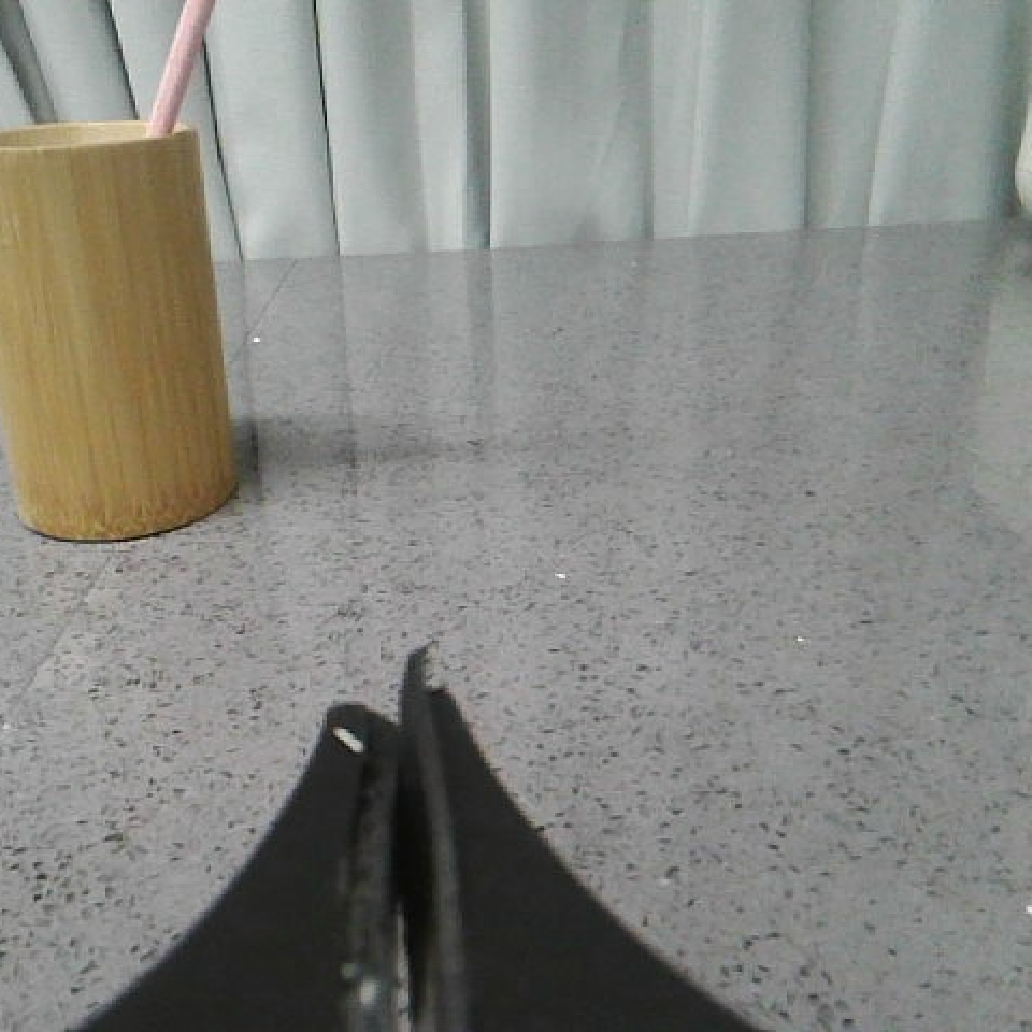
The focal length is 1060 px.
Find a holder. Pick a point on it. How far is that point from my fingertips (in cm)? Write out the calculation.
Where the fingertips would meet: pixel (400, 781), depth: about 11.7 cm
Holder: pixel (97, 330), depth: about 33.4 cm
Ahead = object depth - fingertip depth = 33.4 - 11.7 = 21.7 cm
Right of the fingertips: about -9.0 cm
Down from the fingertips: about -8.3 cm
Distance = sqrt(ahead^2 + right^2 + down^2) = sqrt(21.7^2 + (-9.0)^2 + (-8.3)^2) = 24.9 cm
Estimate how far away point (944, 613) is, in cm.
29.2
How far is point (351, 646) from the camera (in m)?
0.297
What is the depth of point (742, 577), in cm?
31.8
